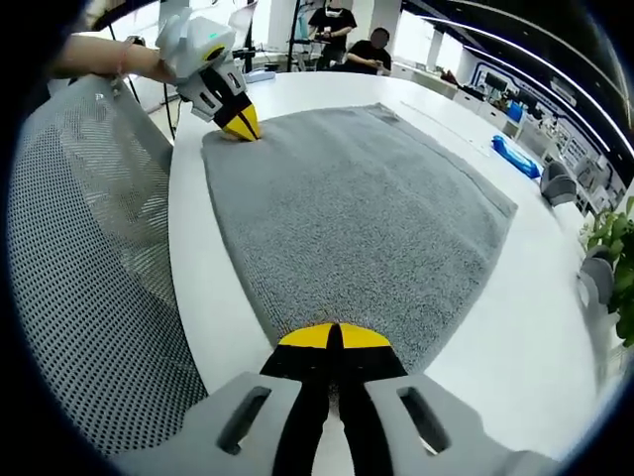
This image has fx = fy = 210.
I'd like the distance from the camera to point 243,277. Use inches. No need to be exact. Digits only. 5
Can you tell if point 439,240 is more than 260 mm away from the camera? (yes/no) no
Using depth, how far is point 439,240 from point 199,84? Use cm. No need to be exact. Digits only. 31
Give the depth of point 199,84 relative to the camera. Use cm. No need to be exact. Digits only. 16
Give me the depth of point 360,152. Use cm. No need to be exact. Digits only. 25
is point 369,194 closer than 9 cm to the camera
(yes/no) no
